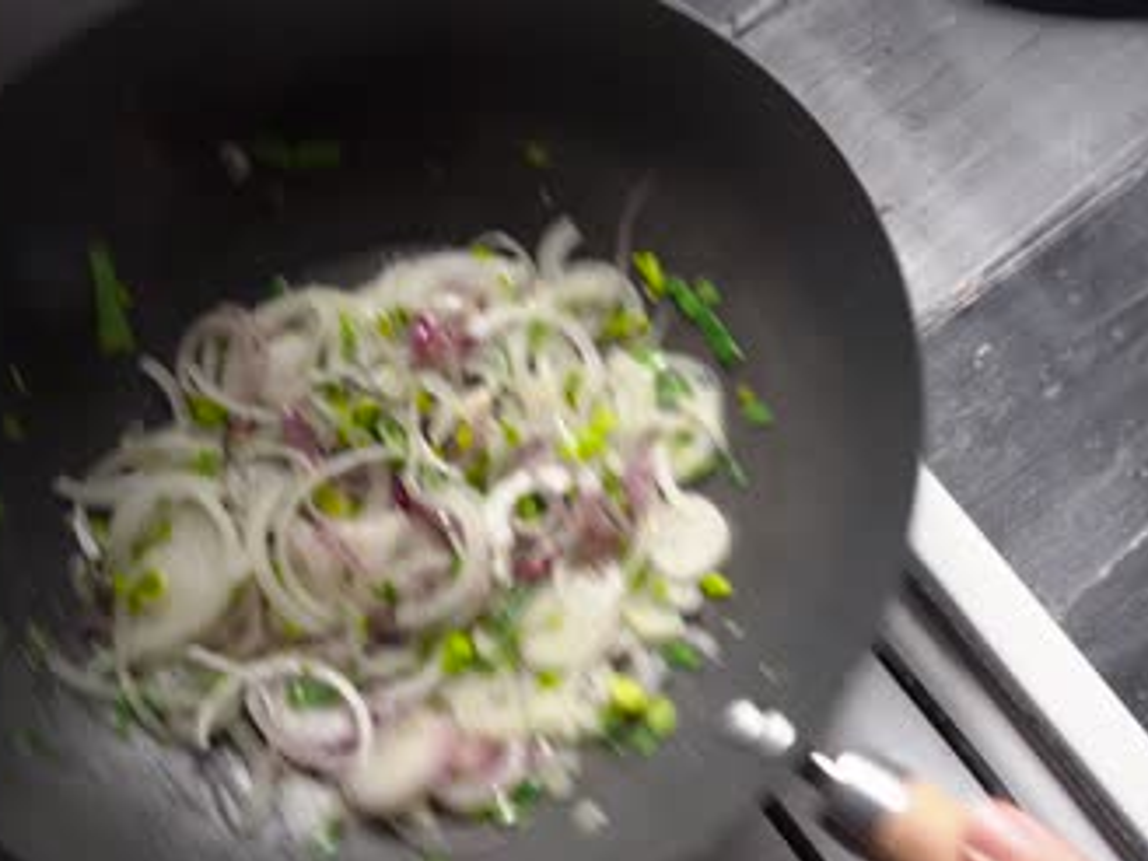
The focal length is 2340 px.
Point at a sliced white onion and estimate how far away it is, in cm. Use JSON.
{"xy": [400, 764], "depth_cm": 59.0}
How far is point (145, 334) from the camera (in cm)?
63.9
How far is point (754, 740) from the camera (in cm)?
56.0
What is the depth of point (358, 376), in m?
0.633
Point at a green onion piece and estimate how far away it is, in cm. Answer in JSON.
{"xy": [110, 302], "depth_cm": 62.8}
